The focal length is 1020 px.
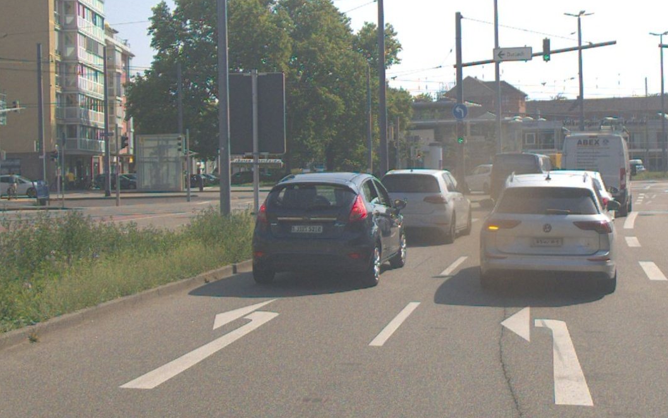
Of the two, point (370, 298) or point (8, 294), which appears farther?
point (370, 298)

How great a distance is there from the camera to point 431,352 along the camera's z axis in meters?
8.62

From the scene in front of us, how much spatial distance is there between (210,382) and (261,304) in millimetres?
4161

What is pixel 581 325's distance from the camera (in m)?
10.0

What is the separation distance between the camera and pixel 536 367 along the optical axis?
7.97 m

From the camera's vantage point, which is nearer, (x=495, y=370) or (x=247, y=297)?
(x=495, y=370)

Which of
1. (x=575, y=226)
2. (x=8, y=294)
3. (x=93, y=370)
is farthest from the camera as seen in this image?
(x=575, y=226)

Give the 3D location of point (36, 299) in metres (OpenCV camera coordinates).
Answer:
(-2.95, 0.85, 10.29)

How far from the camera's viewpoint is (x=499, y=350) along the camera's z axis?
874 centimetres

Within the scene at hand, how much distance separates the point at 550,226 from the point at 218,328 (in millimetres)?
4295

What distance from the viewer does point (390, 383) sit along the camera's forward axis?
744 cm

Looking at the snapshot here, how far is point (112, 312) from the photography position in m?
10.7

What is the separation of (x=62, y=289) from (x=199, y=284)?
116 inches

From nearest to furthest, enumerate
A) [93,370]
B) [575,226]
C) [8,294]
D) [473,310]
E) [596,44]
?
[93,370] → [8,294] → [473,310] → [575,226] → [596,44]

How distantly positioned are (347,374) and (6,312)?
3.73 metres

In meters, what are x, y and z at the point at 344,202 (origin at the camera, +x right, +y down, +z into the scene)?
(0.13, -0.08, 13.48)

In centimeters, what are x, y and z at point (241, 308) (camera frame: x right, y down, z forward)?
(-101, 104, 1129)

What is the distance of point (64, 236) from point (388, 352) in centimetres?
569

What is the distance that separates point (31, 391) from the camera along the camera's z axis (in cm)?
721

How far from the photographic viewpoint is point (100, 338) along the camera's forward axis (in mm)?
9446

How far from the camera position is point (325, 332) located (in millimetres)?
9725

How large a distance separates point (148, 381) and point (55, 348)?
175 centimetres

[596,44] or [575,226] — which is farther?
[596,44]
